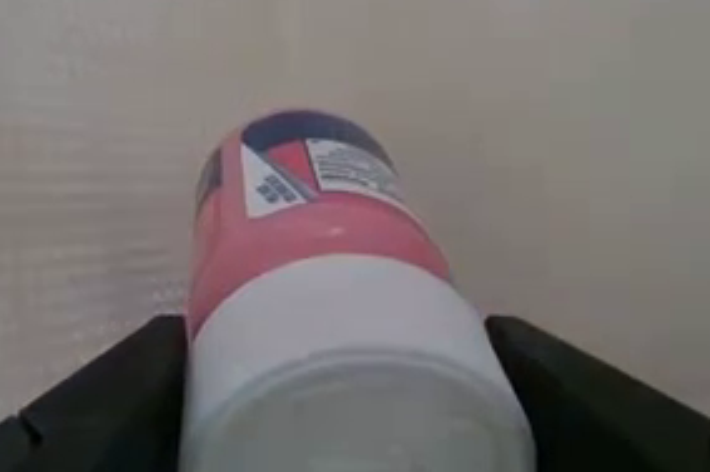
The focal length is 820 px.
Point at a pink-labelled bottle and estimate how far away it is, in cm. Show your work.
Location: (322, 322)
Edges: (189, 354), (500, 368)
Size in pixels = √((500 - 189)² + (368 - 354)²) = 311 px
Real size ≈ 3.4 cm
Depth = focal length × real size / size in pixels = 820 × 3.4 / 311 = 9.0 cm
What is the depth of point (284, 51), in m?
0.191
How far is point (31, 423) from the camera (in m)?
0.074
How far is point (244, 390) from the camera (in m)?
0.081
